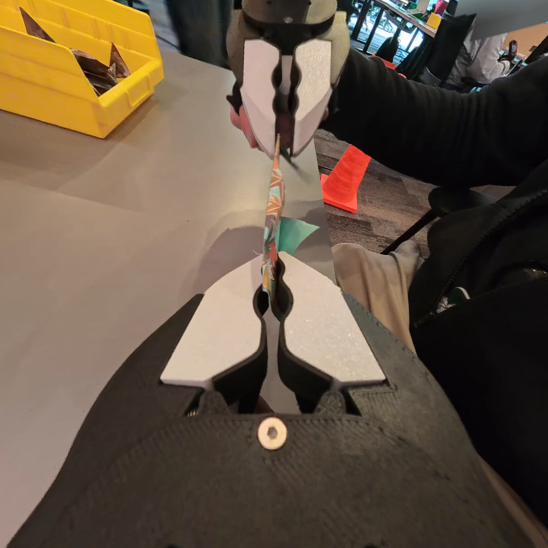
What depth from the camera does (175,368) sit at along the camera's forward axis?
0.217 ft

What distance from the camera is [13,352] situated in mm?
179

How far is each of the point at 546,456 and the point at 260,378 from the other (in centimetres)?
25.7

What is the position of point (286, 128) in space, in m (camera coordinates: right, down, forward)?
(0.012, -0.139, 0.220)

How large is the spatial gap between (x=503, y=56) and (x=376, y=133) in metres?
2.964

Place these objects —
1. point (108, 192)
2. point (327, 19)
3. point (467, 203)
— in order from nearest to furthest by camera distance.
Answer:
point (327, 19) → point (108, 192) → point (467, 203)

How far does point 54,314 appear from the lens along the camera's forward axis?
7.86 inches

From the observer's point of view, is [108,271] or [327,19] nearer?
[327,19]

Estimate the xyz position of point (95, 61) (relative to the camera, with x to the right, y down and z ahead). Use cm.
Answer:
(-28.0, -33.3, 36.0)

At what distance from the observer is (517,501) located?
20.1 centimetres

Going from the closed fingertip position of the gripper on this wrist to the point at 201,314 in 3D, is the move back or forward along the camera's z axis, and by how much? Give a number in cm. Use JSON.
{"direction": "back", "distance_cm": 5.9}

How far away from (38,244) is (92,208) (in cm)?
6.5

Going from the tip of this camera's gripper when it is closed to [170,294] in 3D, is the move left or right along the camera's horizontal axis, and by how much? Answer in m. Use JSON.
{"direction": "left", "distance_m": 0.106}

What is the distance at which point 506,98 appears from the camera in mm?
276

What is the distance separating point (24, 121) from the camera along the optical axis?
31.4cm

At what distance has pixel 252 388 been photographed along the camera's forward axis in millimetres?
73

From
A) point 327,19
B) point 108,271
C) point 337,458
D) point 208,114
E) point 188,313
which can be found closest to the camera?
point 337,458

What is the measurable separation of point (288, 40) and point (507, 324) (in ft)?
0.973

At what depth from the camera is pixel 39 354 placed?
0.598 ft

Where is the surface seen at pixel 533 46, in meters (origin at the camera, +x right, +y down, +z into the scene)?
(2.484, -2.173, 2.200)

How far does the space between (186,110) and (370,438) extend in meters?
0.552

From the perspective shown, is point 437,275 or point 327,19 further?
point 437,275

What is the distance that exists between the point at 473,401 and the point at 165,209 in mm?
396

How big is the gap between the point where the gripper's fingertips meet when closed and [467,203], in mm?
381

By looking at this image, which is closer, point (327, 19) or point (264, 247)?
point (264, 247)

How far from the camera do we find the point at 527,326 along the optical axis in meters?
0.188

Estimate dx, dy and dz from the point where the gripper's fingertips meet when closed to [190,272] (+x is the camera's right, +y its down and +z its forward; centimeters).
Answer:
(-9.3, 0.9, 11.2)
